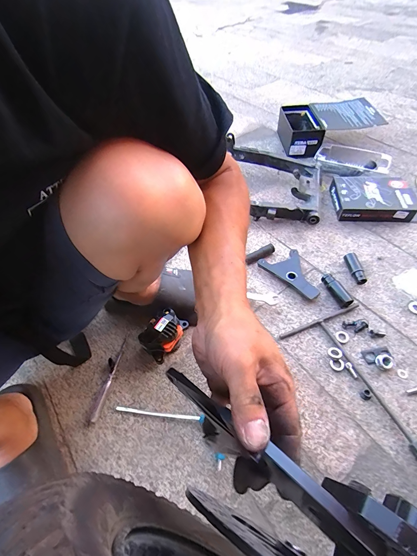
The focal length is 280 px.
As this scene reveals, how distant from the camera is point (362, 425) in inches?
17.73

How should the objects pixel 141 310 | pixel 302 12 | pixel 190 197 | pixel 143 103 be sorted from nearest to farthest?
1. pixel 143 103
2. pixel 190 197
3. pixel 141 310
4. pixel 302 12

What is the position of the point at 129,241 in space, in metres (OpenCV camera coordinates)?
(-0.064, -0.030, 0.225)

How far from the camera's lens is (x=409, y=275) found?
2.002 feet

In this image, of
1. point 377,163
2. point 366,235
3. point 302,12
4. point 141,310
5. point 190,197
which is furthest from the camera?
point 302,12

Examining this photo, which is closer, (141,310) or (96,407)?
(96,407)

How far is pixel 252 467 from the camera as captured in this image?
21.1cm

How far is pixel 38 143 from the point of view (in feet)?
0.563

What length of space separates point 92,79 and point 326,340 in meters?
0.530

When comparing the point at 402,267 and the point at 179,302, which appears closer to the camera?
the point at 179,302

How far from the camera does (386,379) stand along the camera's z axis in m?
0.488

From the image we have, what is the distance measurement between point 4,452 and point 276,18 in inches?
97.99

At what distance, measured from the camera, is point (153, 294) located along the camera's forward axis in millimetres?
541

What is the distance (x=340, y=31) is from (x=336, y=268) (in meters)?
1.693

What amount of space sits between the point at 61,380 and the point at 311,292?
1.693 feet

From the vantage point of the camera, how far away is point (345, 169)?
0.780 metres

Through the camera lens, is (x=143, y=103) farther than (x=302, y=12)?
No

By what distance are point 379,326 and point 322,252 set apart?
205mm

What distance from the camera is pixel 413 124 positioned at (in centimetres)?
97.8

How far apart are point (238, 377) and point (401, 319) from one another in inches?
20.03

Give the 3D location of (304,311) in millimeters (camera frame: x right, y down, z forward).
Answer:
(200, 69, 579)

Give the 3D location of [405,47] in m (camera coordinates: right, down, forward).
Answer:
(0.944, -1.100, 1.332)

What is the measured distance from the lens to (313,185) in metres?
0.754
